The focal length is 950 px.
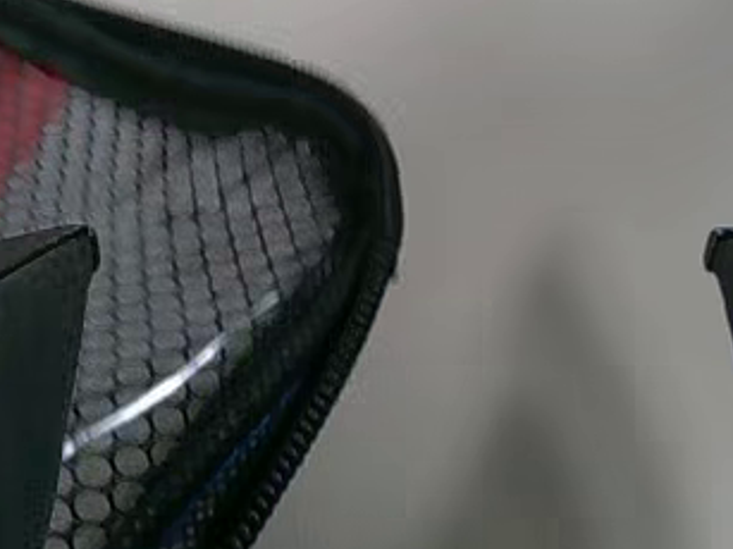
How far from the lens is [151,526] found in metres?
0.10

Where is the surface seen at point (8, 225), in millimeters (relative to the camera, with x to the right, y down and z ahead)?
(-51, -7, 131)

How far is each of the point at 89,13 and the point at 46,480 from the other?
9.9 centimetres

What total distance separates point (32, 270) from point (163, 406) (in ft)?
0.10

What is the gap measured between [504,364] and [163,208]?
52 mm

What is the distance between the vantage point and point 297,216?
133mm

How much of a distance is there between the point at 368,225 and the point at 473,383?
25 millimetres

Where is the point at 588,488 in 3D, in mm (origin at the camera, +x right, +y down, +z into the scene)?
(26, 25, 116)

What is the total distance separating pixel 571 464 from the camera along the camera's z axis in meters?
0.12

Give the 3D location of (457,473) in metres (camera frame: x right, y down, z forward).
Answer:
(0.011, 0.024, 0.116)

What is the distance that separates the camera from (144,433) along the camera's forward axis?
0.10 meters

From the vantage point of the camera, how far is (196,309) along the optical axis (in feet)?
0.39

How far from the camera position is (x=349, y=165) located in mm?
136

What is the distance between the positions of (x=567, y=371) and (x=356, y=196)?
3.7 cm

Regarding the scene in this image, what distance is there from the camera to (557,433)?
11.9 cm

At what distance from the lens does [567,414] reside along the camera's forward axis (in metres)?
0.12

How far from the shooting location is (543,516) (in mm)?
114
